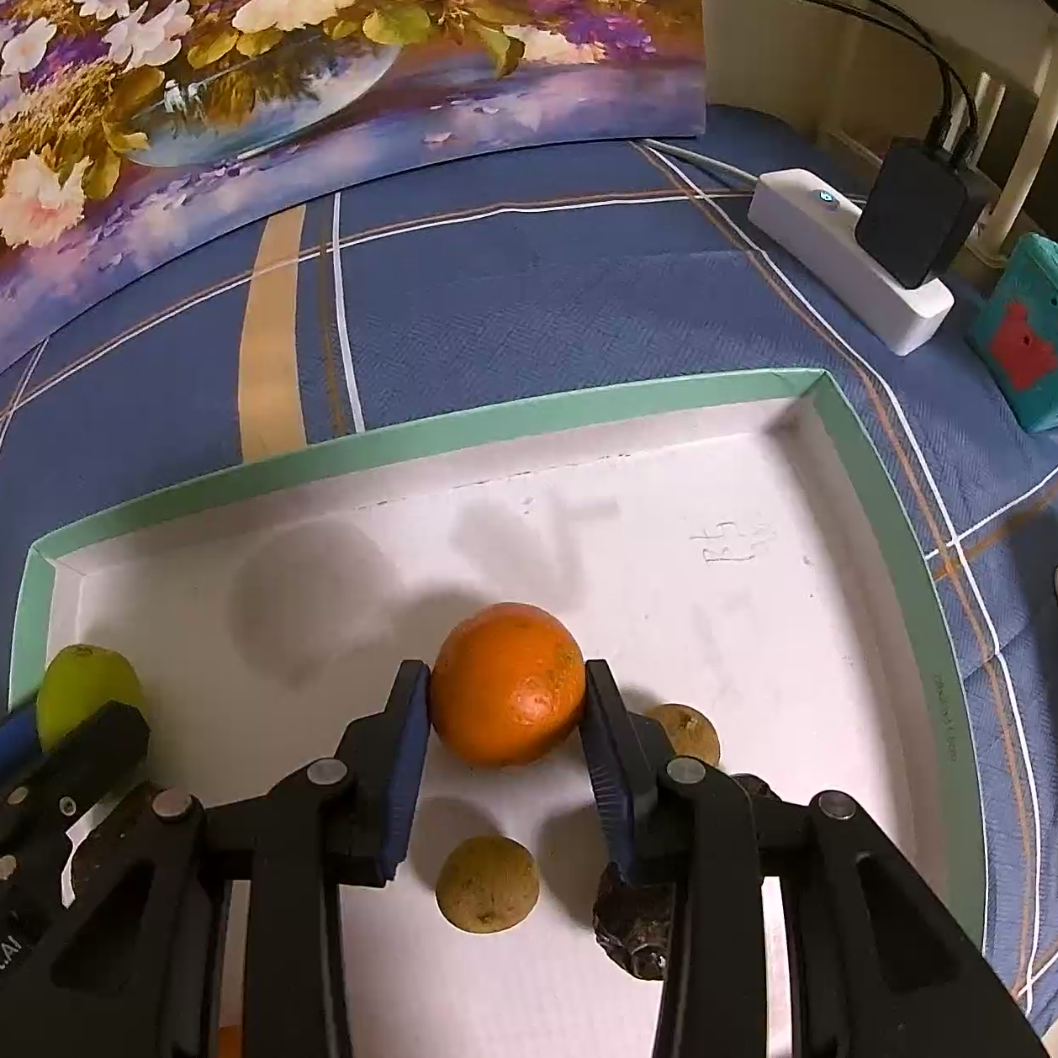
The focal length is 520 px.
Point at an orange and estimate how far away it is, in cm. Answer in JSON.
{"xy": [508, 676], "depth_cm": 10.1}
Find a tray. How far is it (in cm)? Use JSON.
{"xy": [718, 536], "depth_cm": 14.6}
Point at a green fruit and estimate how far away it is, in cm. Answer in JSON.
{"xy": [87, 676], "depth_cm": 11.3}
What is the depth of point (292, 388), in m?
0.176
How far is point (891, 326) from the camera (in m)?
0.170
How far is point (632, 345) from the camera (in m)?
0.176
